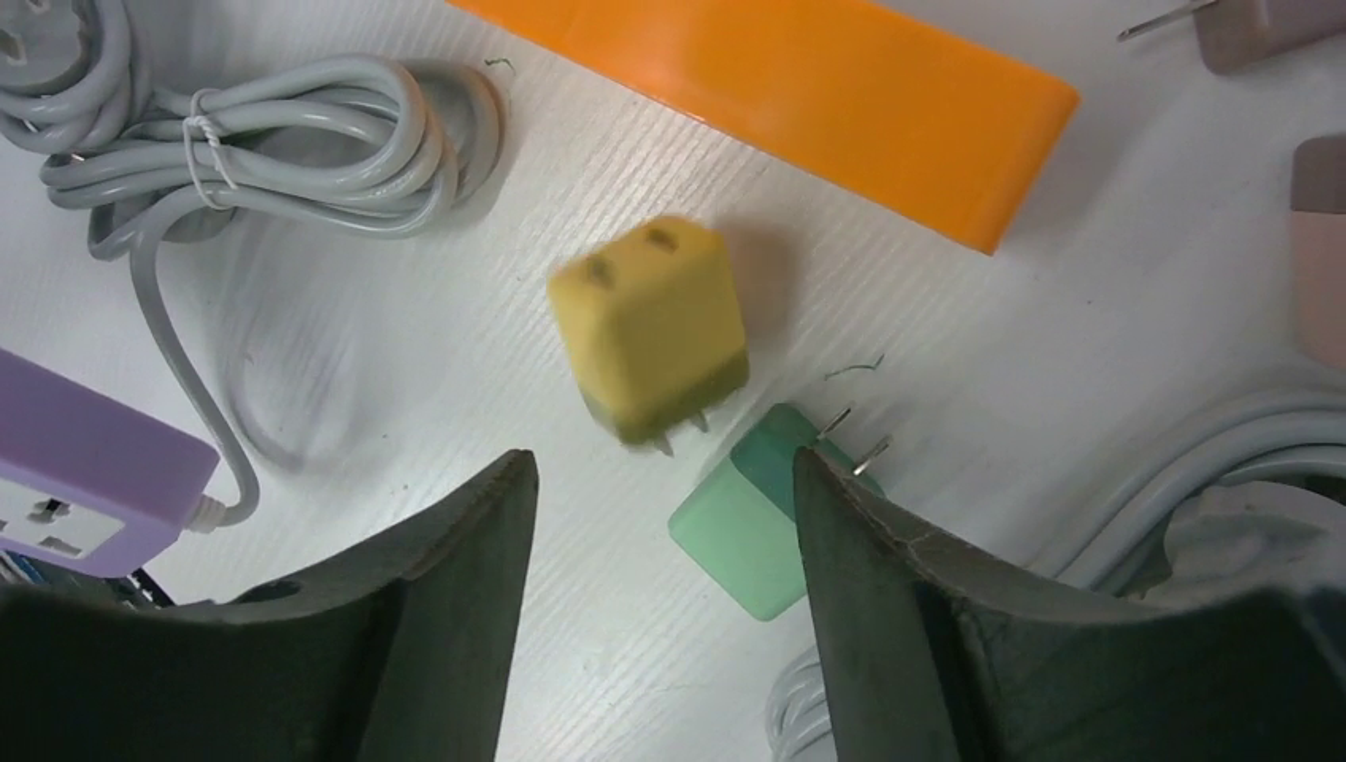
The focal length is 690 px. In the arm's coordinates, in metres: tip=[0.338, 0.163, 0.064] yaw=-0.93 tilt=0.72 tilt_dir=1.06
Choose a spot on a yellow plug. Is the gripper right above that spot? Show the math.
Yellow plug: pixel (642, 294)
Going straight down, the gripper lands at: (696, 428)
Error right in the image ≈ -0.006 m
Error up in the image ≈ 0.035 m
Image right, in the arm's axes = (cos(yaw), sin(yaw)) = (cos(-0.93), sin(-0.93)) = (0.598, -0.802)
Image up, in the arm's axes = (-sin(yaw), cos(yaw)) = (0.802, 0.598)
Move = error right × image right + error up × image up = -0.006 × (0.598, -0.802) + 0.035 × (0.802, 0.598) = (0.024, 0.026) m
Target = tip + move = (0.338, 0.163) + (0.024, 0.026) = (0.362, 0.189) m
Distance to move = √(0.024² + 0.026²) = 0.035 m
Lined up (within 0.02 m)? 0.035 ≥ 0.02, so no
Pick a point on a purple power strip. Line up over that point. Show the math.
Purple power strip: pixel (105, 475)
Going straight down, the gripper lands at: (696, 428)
Error right in the image ≈ -0.166 m
Error up in the image ≈ -0.021 m
Image right, in the arm's axes = (cos(yaw), sin(yaw)) = (cos(-0.93), sin(-0.93)) = (0.598, -0.802)
Image up, in the arm's axes = (-sin(yaw), cos(yaw)) = (0.802, 0.598)
Move = error right × image right + error up × image up = -0.166 × (0.598, -0.802) + (-0.021) × (0.802, 0.598) = (-0.116, 0.121) m
Target = tip + move = (0.338, 0.163) + (-0.116, 0.121) = (0.222, 0.284) m
Distance to move = √((-0.116)² + 0.121²) = 0.168 m
Already lined up (within 0.02 m)? 0.168 ≥ 0.02, so no
